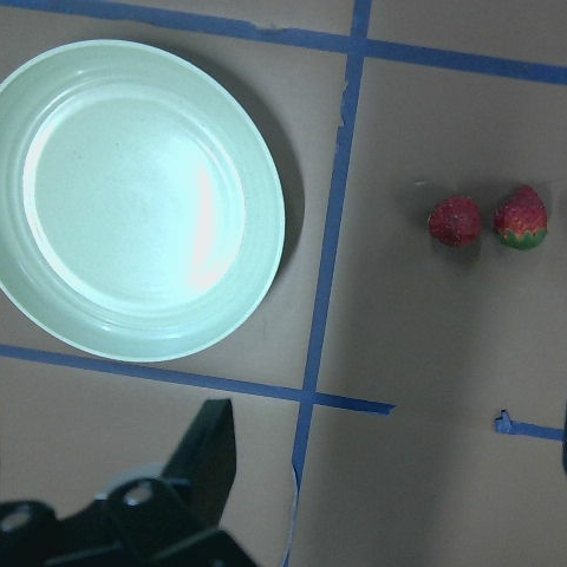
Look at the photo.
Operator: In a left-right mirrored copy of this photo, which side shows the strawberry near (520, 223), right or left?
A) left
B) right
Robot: A
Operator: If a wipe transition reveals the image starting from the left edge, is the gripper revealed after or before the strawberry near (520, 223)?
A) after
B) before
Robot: B
